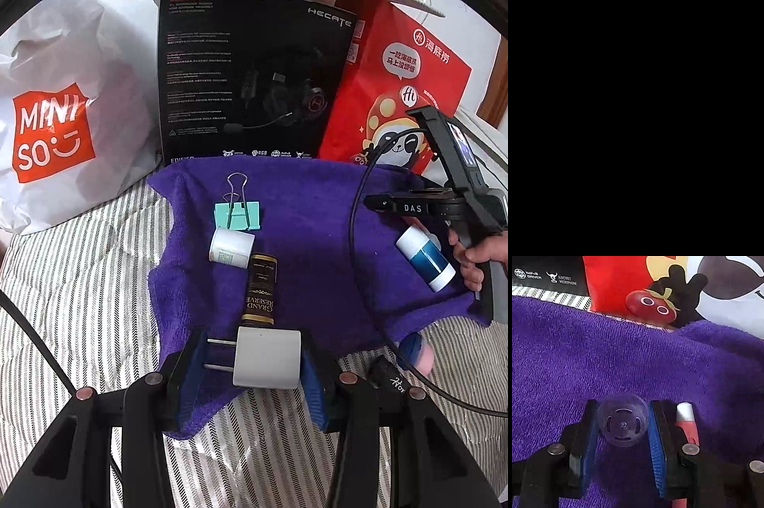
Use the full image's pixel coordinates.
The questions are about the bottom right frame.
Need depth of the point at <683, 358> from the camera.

11 centimetres or so.

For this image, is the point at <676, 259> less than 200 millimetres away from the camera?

yes

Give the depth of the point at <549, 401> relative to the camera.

Close to 13 centimetres.

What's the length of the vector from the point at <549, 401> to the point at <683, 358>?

Roughly 8 centimetres in a straight line.

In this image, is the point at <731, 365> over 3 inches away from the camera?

yes

